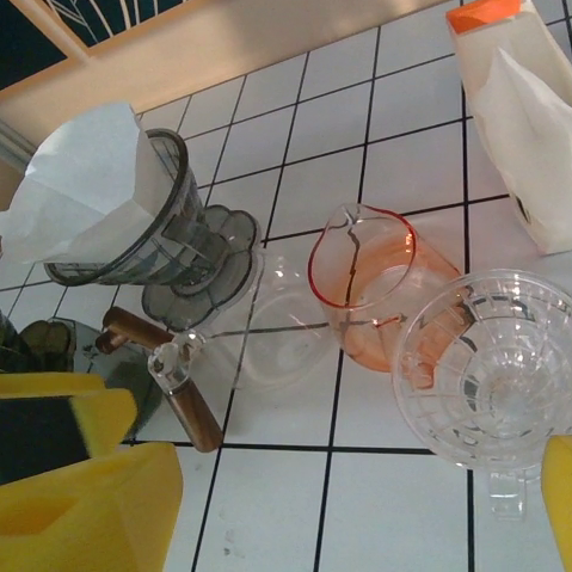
Scanning this photo from top to bottom, which do you reach first, the wooden handle or the filter?
a) the filter
b) the wooden handle
-> a)
Would shifting the wooden handle a little to the left in the picture bring it closer to the white packet at (x=547, y=154) there?
a) yes
b) no
-> b)
Which side of the gripper, left or right, faces away from the wooden handle in the camera image?
a) left
b) right
-> b)
Which side edge of the frame is the grey dripper closest to: right or left?
a) left
b) right
-> a)
A mislabeled point sits on the grey dripper although it was supposed to mark the white packet at (x=547, y=154). Is the mistake an offset to the left or right?
a) right
b) left
-> b)
Gripper's trailing side when heading for the filter, camera view: right or left?
a) right
b) left
-> a)
